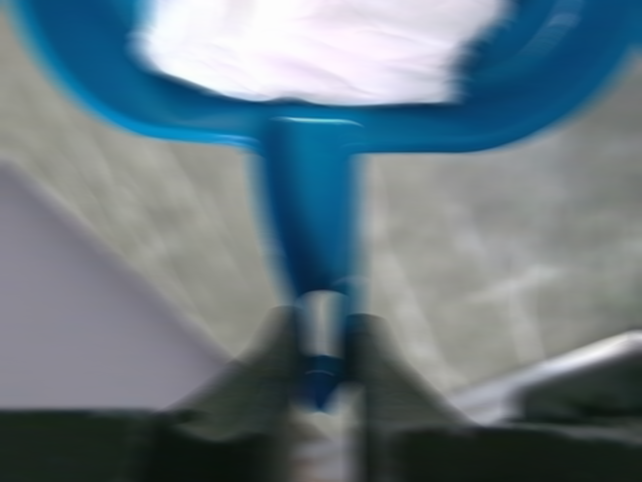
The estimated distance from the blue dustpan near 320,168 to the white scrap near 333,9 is 1.2 in.
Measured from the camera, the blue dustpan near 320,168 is 4.3 in away.
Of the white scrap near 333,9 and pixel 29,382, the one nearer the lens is the white scrap near 333,9.
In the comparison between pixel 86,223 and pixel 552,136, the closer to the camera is pixel 552,136.
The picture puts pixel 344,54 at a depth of 3.9 in.
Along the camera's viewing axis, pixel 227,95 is 4.4 in out.
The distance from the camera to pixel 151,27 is 4.4 in.
